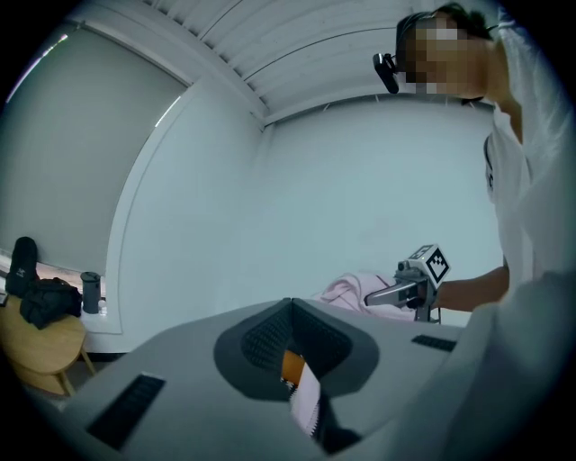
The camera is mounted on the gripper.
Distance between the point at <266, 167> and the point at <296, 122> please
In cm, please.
My estimate is 66.7 centimeters.
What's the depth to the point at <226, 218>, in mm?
Depth: 1222 millimeters.
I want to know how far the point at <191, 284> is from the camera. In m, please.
Roughly 0.943 meters.
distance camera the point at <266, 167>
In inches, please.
Maybe 53.6 inches.
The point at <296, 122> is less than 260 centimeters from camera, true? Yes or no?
yes
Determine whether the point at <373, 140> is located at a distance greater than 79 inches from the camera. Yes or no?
no
